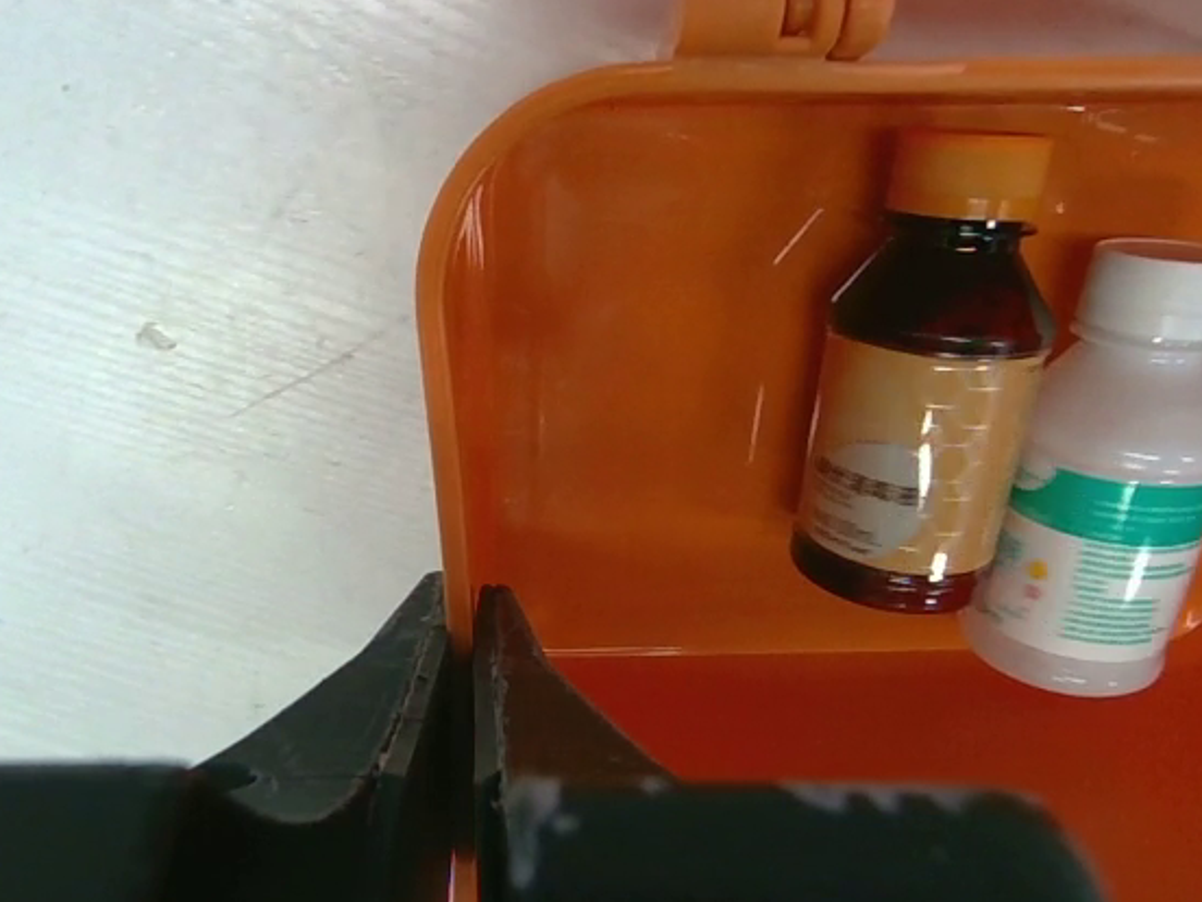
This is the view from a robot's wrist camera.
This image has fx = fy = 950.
What's the end-to-end length of the brown bottle at pixel (924, 395)? A rough figure will do.

96 mm

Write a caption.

A gripper at the edge of an orange container holding two bottles.

need width of the brown bottle at pixel (924, 395)
A rough figure will do.

42 mm

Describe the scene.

An orange plastic container sits on a pale, scuffed surface, with a dark bottle with an orange cap and a white bottle with a green and white label inside it. Two dark gripper fingers straddle the container's left rim, and part of an orange hinge shows at the top.

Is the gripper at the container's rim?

Yes, its two dark fingers are on either side of the container's rim.

